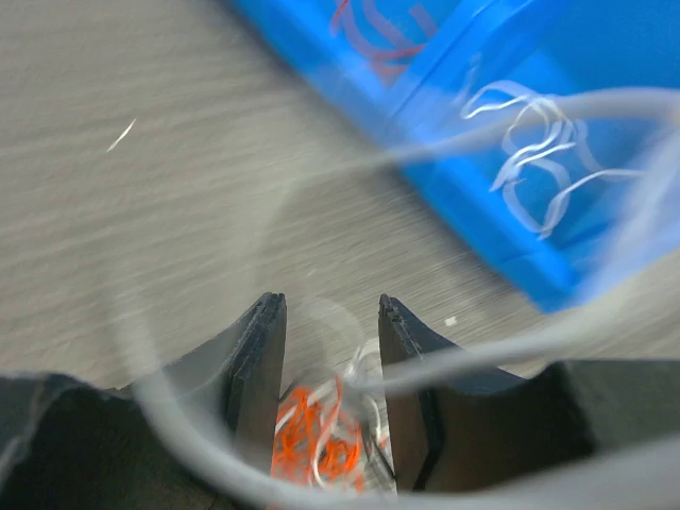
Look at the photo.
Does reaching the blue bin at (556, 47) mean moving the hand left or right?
right
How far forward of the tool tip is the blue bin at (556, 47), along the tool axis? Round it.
11 inches
